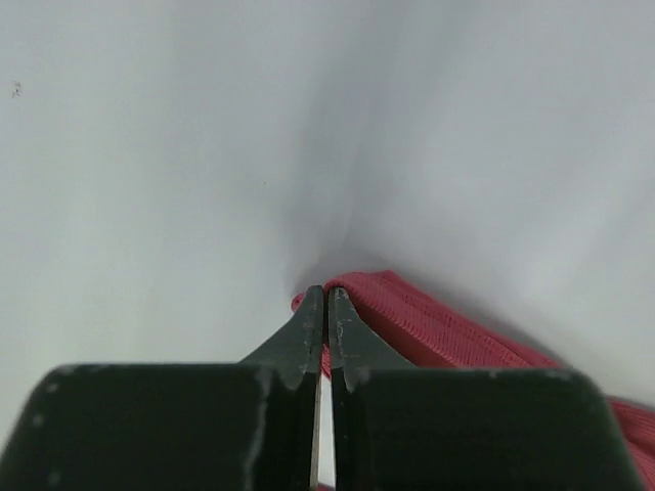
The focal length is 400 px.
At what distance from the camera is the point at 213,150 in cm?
17.4

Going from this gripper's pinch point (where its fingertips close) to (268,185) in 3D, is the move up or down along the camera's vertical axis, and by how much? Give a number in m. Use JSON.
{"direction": "up", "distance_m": 0.044}

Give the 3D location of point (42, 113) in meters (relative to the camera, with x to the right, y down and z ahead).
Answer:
(-0.126, -0.058, 0.175)

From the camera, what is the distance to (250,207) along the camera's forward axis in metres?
0.181

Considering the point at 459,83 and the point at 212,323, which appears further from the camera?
the point at 212,323

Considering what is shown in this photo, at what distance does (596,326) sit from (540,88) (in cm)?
10.3

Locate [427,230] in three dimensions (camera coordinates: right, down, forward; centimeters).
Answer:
(4.2, -0.6, 16.8)

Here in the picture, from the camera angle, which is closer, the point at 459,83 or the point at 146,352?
the point at 459,83

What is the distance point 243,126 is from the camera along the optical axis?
0.552ft

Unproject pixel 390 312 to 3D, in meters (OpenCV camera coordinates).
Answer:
(0.025, 0.027, 0.161)

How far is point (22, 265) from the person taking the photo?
19.9 centimetres

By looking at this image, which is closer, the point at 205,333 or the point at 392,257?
the point at 392,257

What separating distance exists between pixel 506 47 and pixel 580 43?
0.025m

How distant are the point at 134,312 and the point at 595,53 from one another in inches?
9.17

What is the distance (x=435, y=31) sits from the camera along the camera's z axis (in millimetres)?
143

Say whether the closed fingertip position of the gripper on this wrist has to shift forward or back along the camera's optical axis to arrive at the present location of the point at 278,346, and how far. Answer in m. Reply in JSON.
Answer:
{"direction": "back", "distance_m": 0.060}

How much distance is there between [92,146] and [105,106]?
20 millimetres

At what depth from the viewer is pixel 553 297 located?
168mm

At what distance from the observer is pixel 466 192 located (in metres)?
0.161

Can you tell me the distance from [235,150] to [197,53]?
0.134 ft

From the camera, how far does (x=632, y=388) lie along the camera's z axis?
0.568ft

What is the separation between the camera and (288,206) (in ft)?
0.581

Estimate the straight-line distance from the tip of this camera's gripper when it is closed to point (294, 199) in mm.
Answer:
48

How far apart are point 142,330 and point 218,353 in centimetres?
4.3

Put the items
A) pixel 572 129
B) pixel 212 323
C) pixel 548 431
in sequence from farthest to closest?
pixel 212 323 > pixel 572 129 > pixel 548 431

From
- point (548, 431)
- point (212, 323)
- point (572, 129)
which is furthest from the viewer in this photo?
point (212, 323)

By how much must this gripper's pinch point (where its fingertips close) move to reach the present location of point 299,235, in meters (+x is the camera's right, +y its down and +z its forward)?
(-0.011, -0.022, 0.031)
